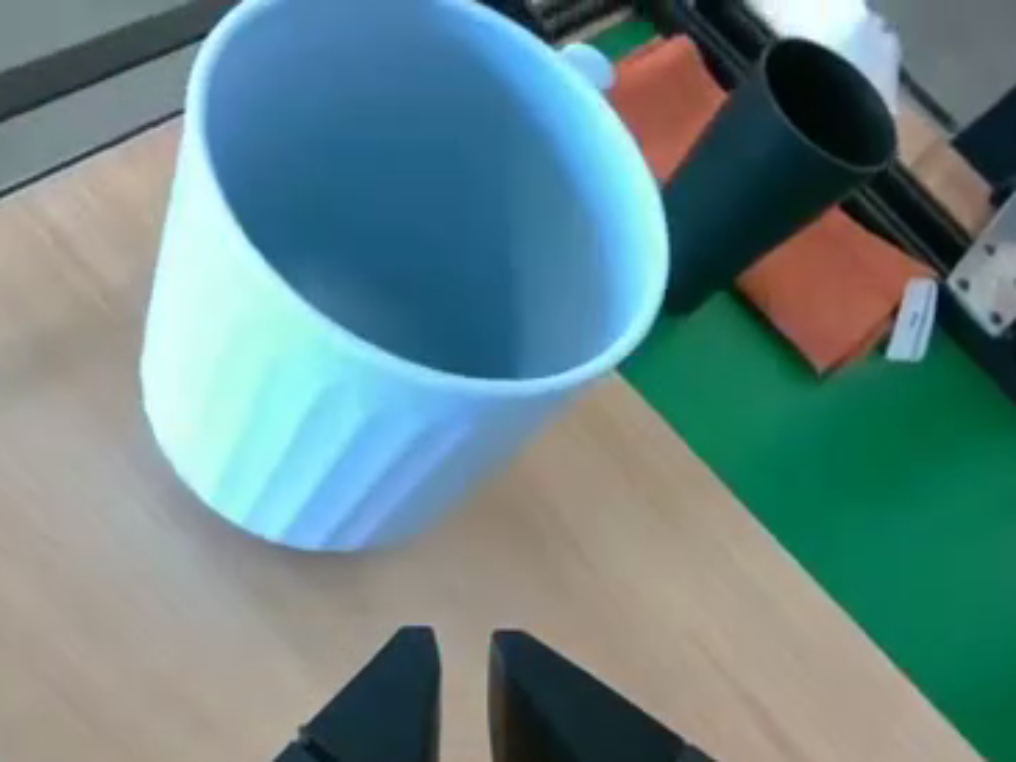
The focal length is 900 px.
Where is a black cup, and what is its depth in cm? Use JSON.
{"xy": [780, 184], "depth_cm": 41.6}
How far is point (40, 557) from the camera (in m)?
0.198
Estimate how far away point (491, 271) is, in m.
0.194
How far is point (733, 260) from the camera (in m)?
0.473
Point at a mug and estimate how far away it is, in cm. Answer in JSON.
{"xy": [410, 276], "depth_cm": 20.4}
